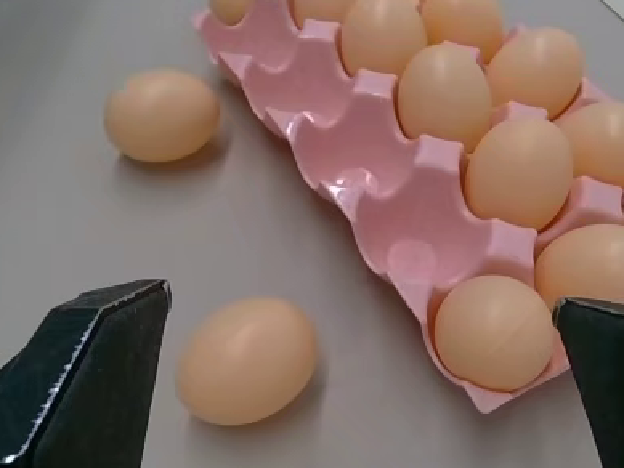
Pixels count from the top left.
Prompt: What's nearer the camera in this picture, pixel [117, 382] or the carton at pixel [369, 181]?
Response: pixel [117, 382]

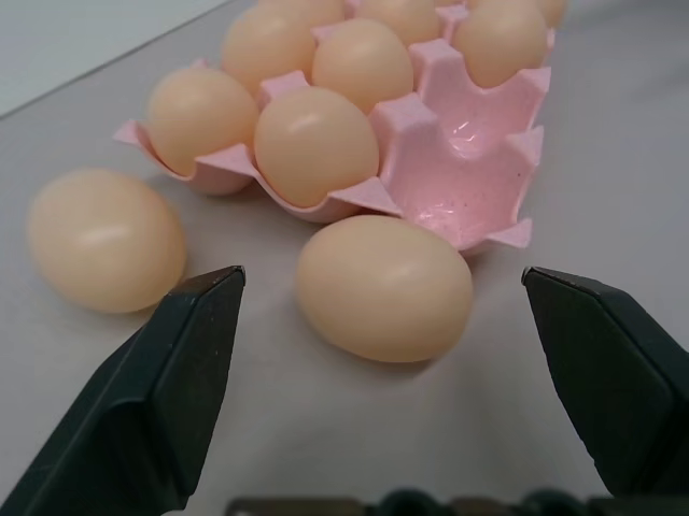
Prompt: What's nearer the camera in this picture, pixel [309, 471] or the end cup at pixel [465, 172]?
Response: pixel [309, 471]

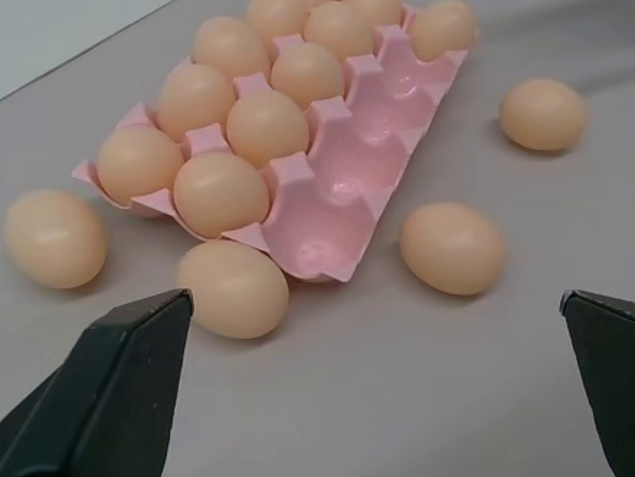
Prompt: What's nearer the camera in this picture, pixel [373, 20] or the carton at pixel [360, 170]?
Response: the carton at pixel [360, 170]

